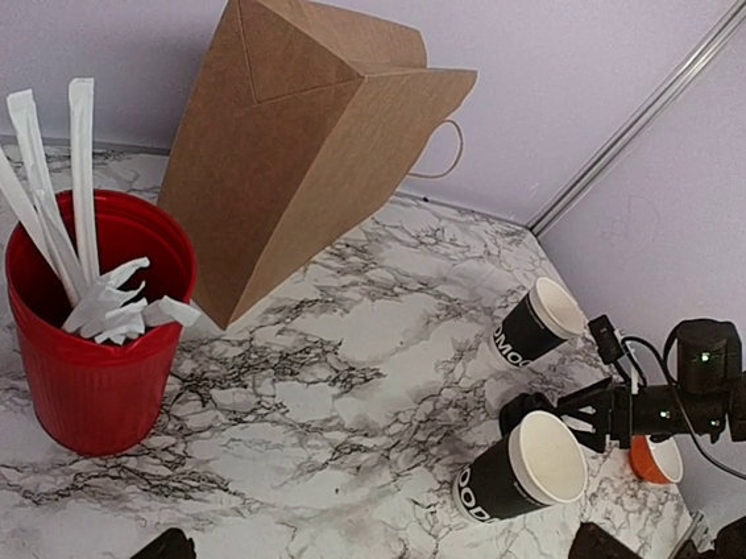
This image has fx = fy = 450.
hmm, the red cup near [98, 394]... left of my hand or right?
Left.

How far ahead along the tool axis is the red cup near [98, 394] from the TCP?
I'd say 10.6 centimeters.

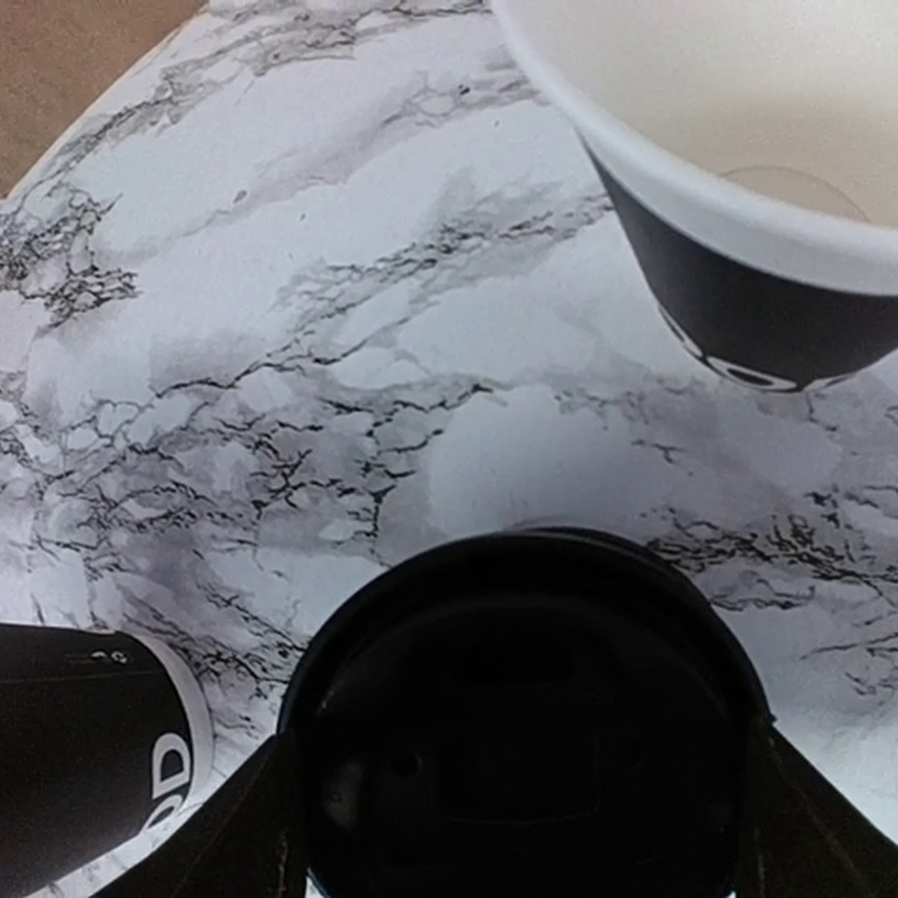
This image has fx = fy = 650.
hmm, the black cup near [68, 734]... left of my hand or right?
Left.

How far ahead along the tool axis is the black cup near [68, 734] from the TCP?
I'd say 1.7 centimeters.

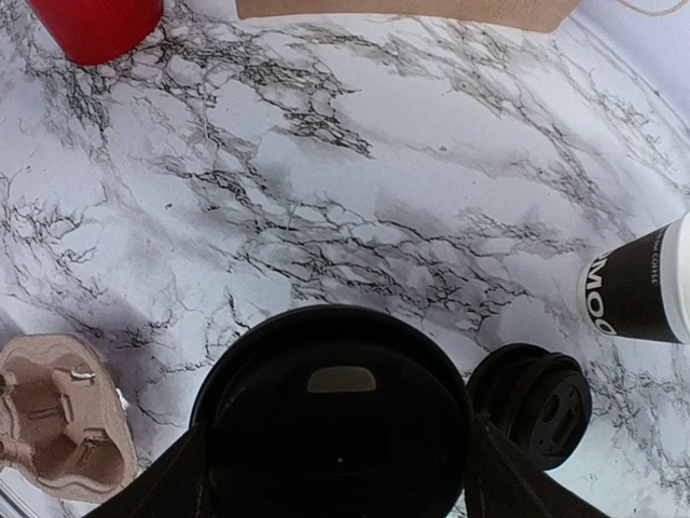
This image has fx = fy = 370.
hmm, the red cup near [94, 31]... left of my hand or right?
Left.

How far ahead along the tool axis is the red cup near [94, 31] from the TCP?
I'd say 21.0 centimeters.

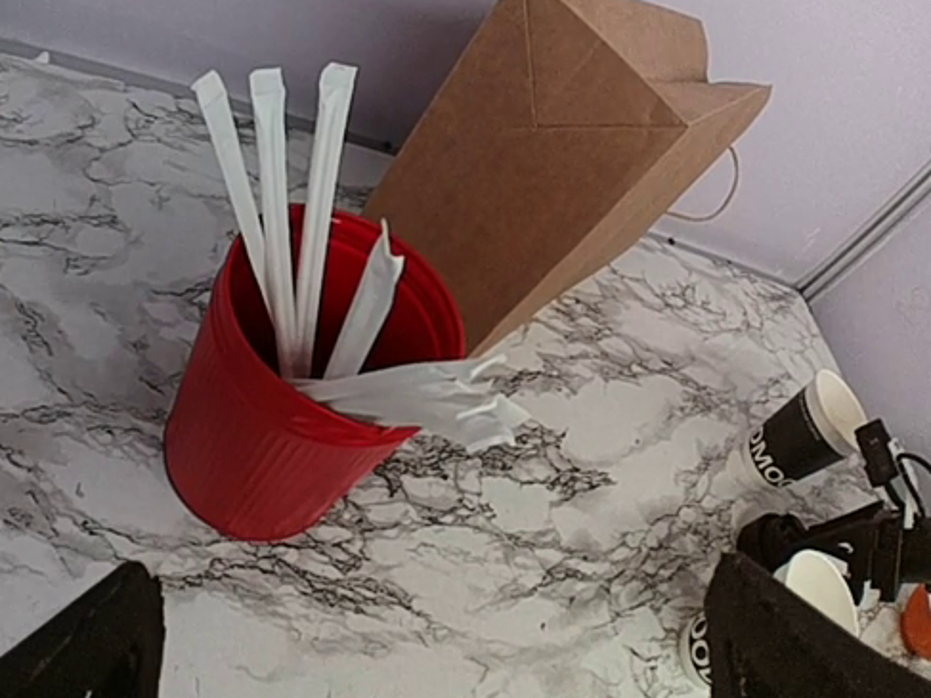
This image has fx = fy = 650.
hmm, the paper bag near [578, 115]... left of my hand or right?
Right.

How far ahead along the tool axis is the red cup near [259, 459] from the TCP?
I'd say 13.2 centimeters.

